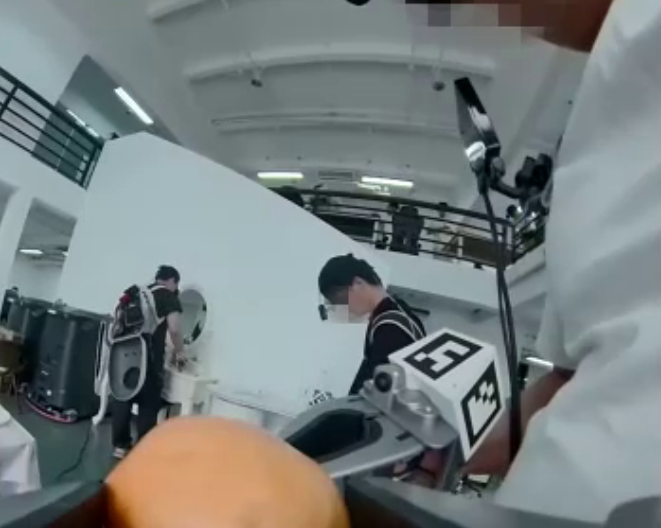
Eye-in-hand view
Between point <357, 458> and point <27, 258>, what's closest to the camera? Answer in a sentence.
Between point <27, 258> and point <357, 458>, the nearer to the camera turns out to be point <357, 458>.
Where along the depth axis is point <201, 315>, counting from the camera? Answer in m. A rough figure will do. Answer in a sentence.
The depth of point <201, 315> is 2.5 m.
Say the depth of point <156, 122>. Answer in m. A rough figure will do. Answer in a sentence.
The photo places point <156, 122> at a depth of 4.8 m.
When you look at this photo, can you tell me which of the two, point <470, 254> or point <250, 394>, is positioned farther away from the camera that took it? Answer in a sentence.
As for point <470, 254> and point <250, 394>, the farther away is point <470, 254>.
